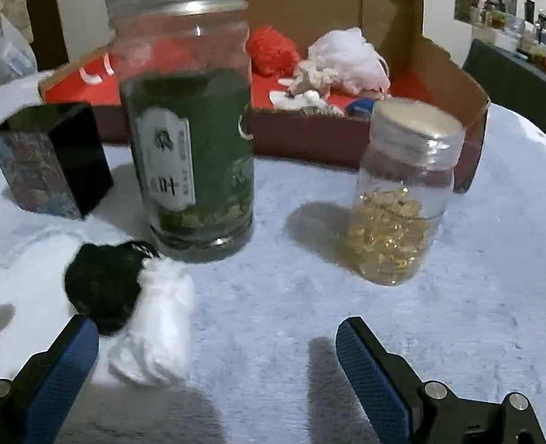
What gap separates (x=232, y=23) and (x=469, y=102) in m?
0.182

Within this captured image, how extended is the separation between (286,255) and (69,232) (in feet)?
0.419

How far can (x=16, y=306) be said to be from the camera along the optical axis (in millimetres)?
127

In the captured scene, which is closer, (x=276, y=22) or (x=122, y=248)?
(x=122, y=248)

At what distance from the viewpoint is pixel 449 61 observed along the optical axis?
0.235 metres

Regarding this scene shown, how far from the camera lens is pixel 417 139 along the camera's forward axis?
11.1 centimetres

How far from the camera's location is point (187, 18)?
92 mm

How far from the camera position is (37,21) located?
3.319ft

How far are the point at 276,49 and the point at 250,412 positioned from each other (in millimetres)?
367

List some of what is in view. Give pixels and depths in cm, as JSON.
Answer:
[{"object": "tea jar", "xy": [189, 129], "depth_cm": 11.6}, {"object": "capsule jar", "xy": [400, 194], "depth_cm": 12.6}, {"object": "black soft ball", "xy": [105, 282], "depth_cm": 11.1}]

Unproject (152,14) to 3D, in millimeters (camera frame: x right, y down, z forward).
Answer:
(-37, -70, 89)

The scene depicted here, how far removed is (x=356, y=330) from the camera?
0.338 ft

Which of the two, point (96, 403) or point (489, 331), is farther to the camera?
point (489, 331)

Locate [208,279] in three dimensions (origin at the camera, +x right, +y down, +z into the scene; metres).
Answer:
(-0.030, 0.027, 0.151)

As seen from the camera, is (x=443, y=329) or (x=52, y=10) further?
(x=52, y=10)

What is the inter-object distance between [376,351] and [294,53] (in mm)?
359

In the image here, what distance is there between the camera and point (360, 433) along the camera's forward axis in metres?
0.099

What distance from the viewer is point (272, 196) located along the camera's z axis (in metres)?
0.200
